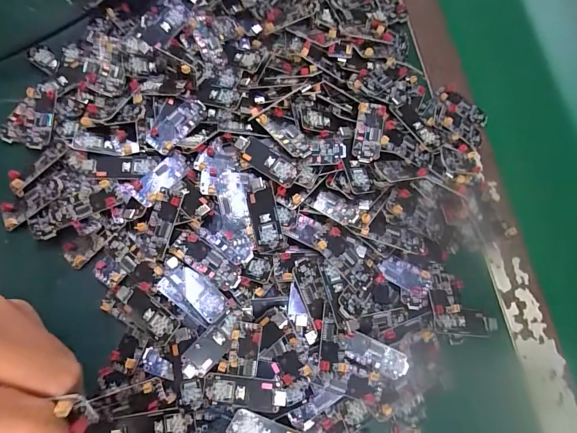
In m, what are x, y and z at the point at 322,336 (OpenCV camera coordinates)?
(0.022, 0.078, 0.234)

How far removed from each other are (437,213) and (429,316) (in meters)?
0.076

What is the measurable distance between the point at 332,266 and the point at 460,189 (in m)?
0.125

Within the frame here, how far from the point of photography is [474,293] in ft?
0.907

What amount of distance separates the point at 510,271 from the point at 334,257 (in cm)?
15.5

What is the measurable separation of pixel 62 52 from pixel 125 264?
190mm

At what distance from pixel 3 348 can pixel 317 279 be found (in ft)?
0.550

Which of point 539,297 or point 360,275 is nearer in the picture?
point 360,275

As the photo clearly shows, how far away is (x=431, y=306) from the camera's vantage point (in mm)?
261

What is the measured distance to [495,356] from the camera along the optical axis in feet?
0.912

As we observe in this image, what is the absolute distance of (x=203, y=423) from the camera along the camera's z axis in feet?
0.756

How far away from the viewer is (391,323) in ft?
0.837

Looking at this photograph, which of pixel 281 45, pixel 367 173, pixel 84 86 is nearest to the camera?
pixel 367 173

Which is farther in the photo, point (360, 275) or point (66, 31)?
point (66, 31)

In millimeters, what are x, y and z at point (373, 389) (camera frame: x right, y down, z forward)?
(54, 111, 231)

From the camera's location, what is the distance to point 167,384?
9.43 inches

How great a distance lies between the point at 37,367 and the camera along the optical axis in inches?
5.98

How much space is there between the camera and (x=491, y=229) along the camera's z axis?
0.291 metres

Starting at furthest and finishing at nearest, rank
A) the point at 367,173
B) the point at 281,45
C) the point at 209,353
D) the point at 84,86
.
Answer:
the point at 281,45, the point at 84,86, the point at 367,173, the point at 209,353

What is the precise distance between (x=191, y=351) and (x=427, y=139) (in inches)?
8.76

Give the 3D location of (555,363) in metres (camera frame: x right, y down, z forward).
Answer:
(0.204, 0.112, 0.274)

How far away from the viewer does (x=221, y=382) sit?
0.746 feet

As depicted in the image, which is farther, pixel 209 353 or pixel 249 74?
pixel 249 74
